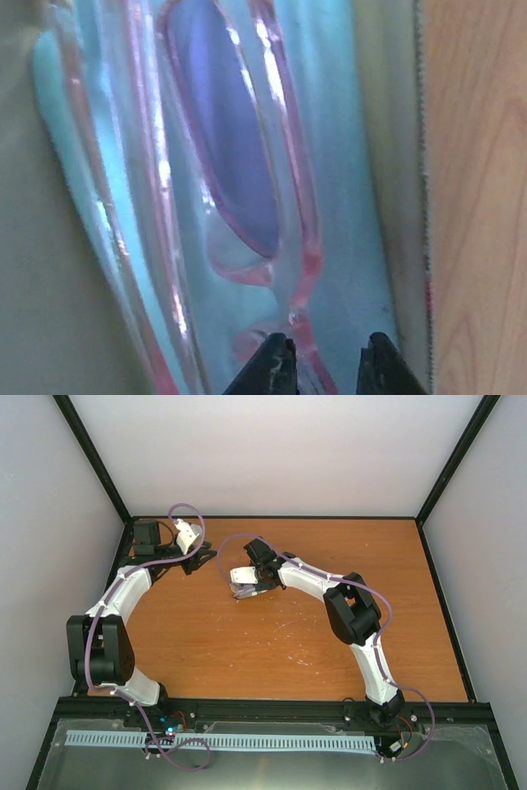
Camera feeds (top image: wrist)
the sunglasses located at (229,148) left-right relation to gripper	Left
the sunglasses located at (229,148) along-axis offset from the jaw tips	0.03 m
